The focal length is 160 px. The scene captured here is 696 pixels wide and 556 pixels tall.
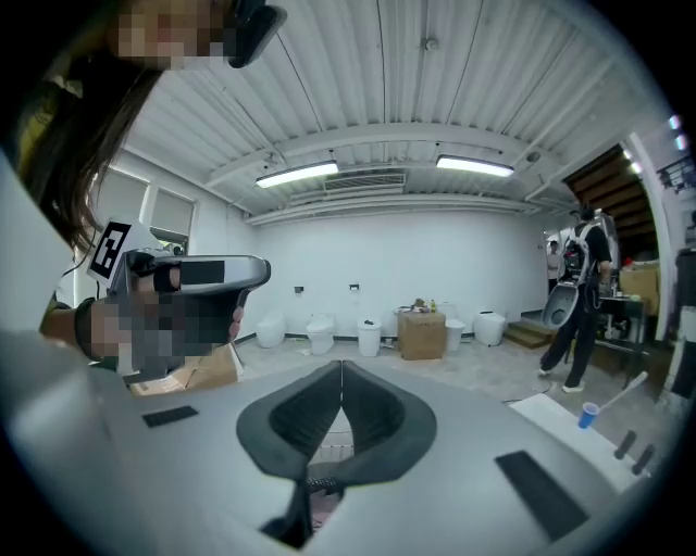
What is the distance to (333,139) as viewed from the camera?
1.454 metres

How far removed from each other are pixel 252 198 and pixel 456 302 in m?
4.297

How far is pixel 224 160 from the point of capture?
1.632m

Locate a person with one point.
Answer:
(588, 317)

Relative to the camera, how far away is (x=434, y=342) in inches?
79.01

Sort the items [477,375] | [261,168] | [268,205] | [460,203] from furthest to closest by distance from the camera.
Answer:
[268,205] → [460,203] → [261,168] → [477,375]

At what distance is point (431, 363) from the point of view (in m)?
1.904

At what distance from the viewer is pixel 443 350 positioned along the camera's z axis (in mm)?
1980

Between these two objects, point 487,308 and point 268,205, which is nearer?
point 487,308

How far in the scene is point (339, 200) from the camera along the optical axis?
2592mm

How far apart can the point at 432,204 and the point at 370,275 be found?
5.782 ft

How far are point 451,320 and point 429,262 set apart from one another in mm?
1098

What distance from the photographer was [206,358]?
92.1cm

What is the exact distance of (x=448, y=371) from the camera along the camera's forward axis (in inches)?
64.07

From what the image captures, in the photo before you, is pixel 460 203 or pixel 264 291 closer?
pixel 460 203

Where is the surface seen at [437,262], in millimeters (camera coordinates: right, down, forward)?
(1693, -345, 2723)

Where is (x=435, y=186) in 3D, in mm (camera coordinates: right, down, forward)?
(1671, -1745, 2525)

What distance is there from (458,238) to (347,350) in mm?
2852
